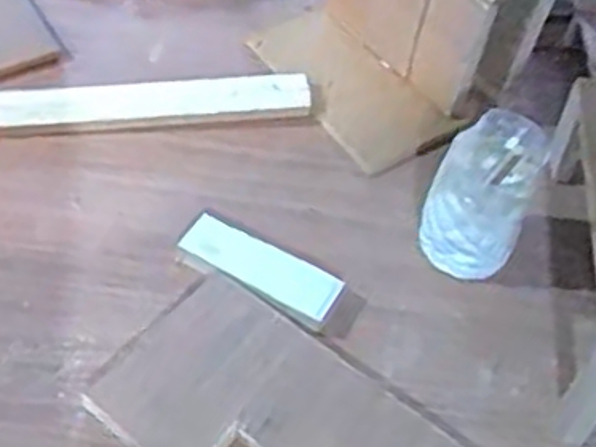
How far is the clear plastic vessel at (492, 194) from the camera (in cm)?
62.8
